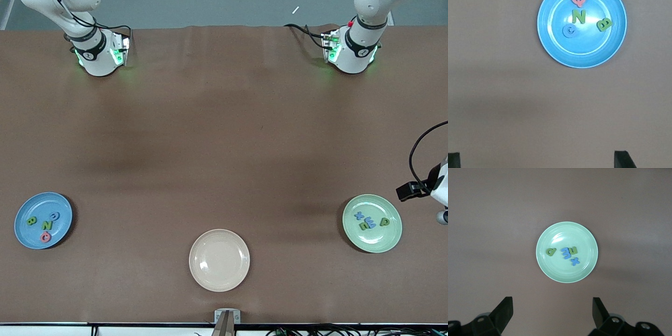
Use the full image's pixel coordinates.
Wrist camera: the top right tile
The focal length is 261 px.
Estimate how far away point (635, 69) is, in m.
0.607
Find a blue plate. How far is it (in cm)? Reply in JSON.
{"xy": [583, 52], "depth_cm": 59.6}
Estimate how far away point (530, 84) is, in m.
0.611
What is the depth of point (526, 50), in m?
0.604
